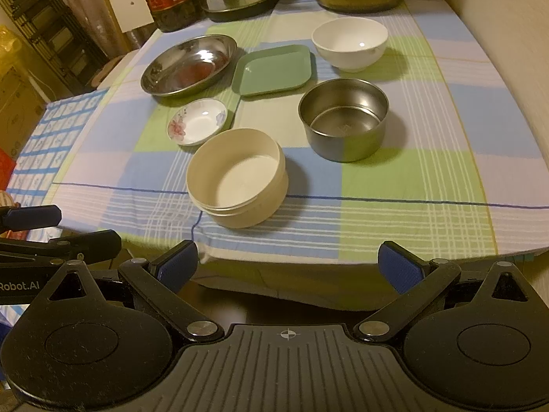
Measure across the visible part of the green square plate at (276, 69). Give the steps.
Actual size: about 14.4 cm
Opposite edges: (233, 76), (311, 64)
Size in pixels = sqrt((311 - 233)^2 + (76 - 64)^2) = 79 px
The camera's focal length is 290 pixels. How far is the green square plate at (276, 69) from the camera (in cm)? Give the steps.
Depth = focal length * actual size / size in pixels = 290 * 14.4 / 79 = 52.9 cm
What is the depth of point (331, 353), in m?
0.05
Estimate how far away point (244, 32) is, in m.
0.65
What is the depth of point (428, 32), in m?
0.51
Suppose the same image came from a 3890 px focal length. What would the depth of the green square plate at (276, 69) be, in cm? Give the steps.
Depth = focal length * actual size / size in pixels = 3890 * 14.4 / 79 = 709.1 cm
